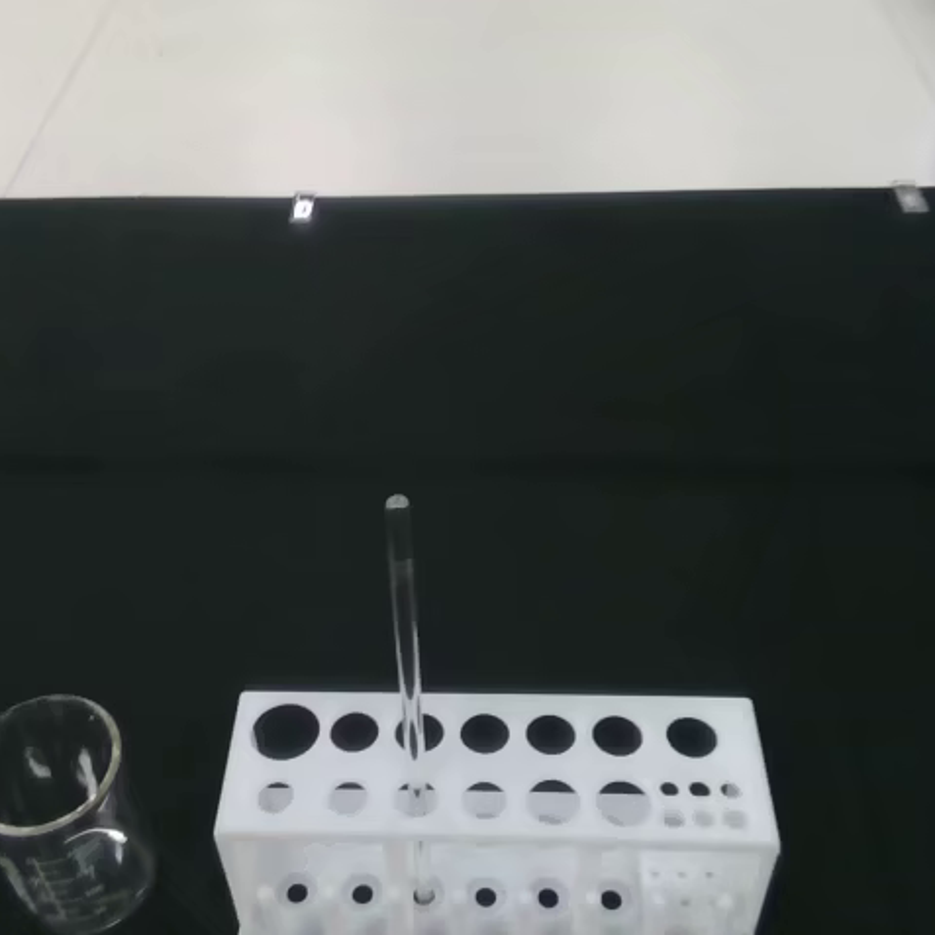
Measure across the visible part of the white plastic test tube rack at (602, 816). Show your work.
True size ≈ 22.5 cm
Edges: (218, 813), (773, 813)
Size in the image = 773 - 218 = 555 px
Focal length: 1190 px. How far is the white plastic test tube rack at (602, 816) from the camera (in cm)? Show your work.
Distance from the camera = focal length × true size / size in the image = 1190 × 22.5 / 555 = 48.2 cm
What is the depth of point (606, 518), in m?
0.73
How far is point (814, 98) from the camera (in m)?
2.69
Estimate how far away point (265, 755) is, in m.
0.52
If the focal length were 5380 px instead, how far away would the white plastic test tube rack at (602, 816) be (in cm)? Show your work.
Distance from the camera = focal length × true size / size in the image = 5380 × 22.5 / 555 = 218.1 cm
